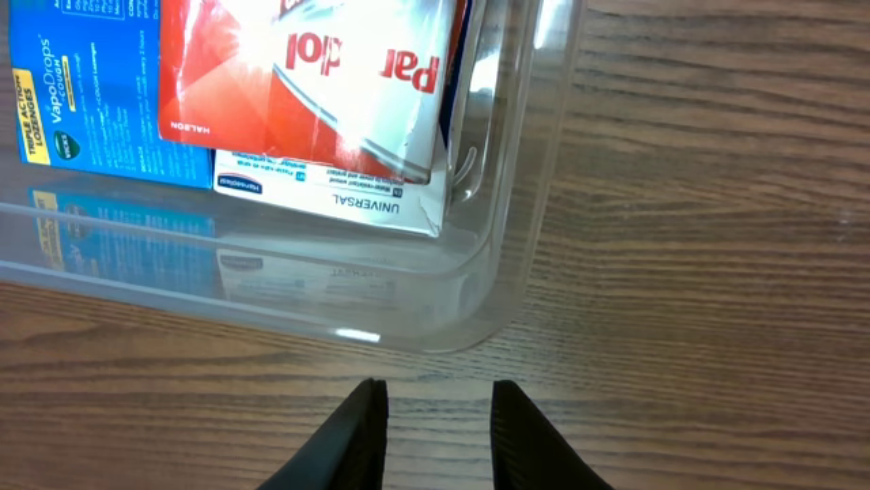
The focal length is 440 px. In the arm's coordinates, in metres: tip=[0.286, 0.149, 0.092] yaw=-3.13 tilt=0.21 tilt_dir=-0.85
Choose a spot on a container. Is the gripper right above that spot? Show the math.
Container: pixel (524, 259)
Going straight down, the gripper lands at: (464, 260)
Gap right in the picture ≈ 0.026 m
Gap up in the picture ≈ 0.002 m
Picture right, in the arm's axes = (cos(yaw), sin(yaw)) = (cos(-3.13), sin(-3.13)) = (-1.000, -0.012)
Picture up, in the arm's axes = (-sin(yaw), cos(yaw)) = (0.012, -1.000)
Move = gap right * picture right + gap up * picture up = 0.026 * (-1.000, -0.012) + 0.002 * (0.012, -1.000) = (-0.026, -0.002) m
Target = tip + move = (0.286, 0.149) + (-0.026, -0.002) = (0.260, 0.147) m
Length of the move = sqrt((-0.026)^2 + (-0.002)^2) = 0.026 m
Lined up (within 0.02 m)? 0.026 >= 0.02, so no
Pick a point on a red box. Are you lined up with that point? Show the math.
Red box: pixel (306, 82)
Going straight down, the gripper lands at: (464, 260)
Gap right in the picture ≈ -0.048 m
Gap up in the picture ≈ 0.070 m
Picture right, in the arm's axes = (cos(yaw), sin(yaw)) = (cos(-3.13), sin(-3.13)) = (-1.000, -0.012)
Picture up, in the arm's axes = (-sin(yaw), cos(yaw)) = (0.012, -1.000)
Move = gap right * picture right + gap up * picture up = -0.048 * (-1.000, -0.012) + 0.070 * (0.012, -1.000) = (0.049, -0.069) m
Target = tip + move = (0.286, 0.149) + (0.049, -0.069) = (0.335, 0.080) m
Length of the move = sqrt(0.049^2 + (-0.069)^2) = 0.085 m
Lined up (within 0.02 m)? 0.085 >= 0.02, so no
